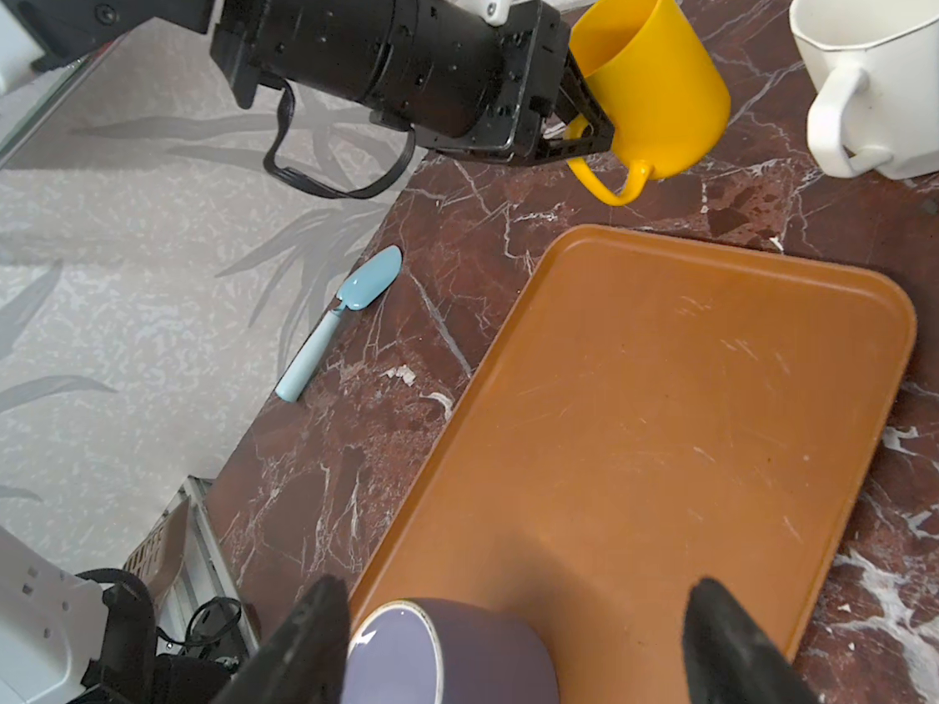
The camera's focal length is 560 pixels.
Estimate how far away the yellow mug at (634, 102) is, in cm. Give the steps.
Physical size ≈ 11.6 cm
Edge pixels: (583, 15), (676, 174)
Apparent size = √((676 - 583)² + (174 - 15)²) = 184 px
Distance from the camera = focal length · physical size / apparent size = 560 · 11.6 / 184 = 35.3 cm
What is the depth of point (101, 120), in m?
0.591
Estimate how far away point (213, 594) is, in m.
0.545
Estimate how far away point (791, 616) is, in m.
0.256
